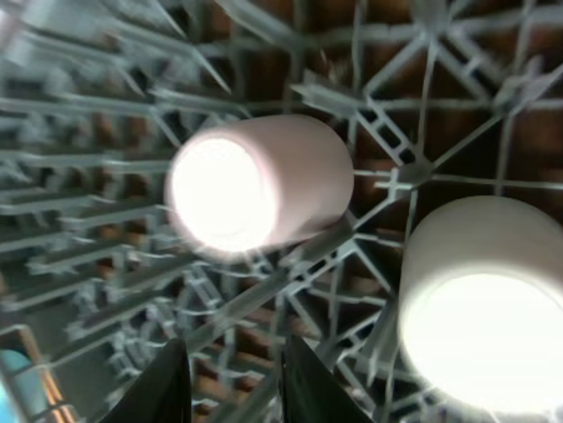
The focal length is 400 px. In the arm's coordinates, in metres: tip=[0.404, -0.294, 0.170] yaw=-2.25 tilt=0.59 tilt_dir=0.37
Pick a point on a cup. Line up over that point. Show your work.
Cup: at (491, 299)
Where the gripper would land: (369, 246)
Error right in the picture ≈ 0.056 m
Error up in the picture ≈ 0.004 m
Picture right, in the arm's axes = (cos(yaw), sin(yaw)) = (cos(-2.25), sin(-2.25)) = (-0.628, -0.778)
Picture up, in the arm's axes = (-sin(yaw), cos(yaw)) = (0.778, -0.628)
Move = error right × picture right + error up × picture up = 0.056 × (-0.628, -0.778) + 0.004 × (0.778, -0.628) = (-0.032, -0.046) m
Goal = tip + move = (0.404, -0.294) + (-0.032, -0.046) = (0.372, -0.340) m
Length of the move = √((-0.032)² + (-0.046)²) = 0.056 m
Lined up before moving (within 0.02 m)? 0.056 ≥ 0.02, so no
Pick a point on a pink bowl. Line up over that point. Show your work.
Pink bowl: at (261, 181)
Where the gripper would land: (369, 246)
Error right in the picture ≈ -0.027 m
Error up in the picture ≈ 0.040 m
Picture right, in the arm's axes = (cos(yaw), sin(yaw)) = (cos(-2.25), sin(-2.25)) = (-0.628, -0.778)
Picture up, in the arm's axes = (-sin(yaw), cos(yaw)) = (0.778, -0.628)
Move = error right × picture right + error up × picture up = -0.027 × (-0.628, -0.778) + 0.040 × (0.778, -0.628) = (0.048, -0.004) m
Goal = tip + move = (0.404, -0.294) + (0.048, -0.004) = (0.452, -0.298) m
Length of the move = √(0.048² + (-0.004)²) = 0.048 m
Lined up before moving (within 0.02 m)? 0.048 ≥ 0.02, so no
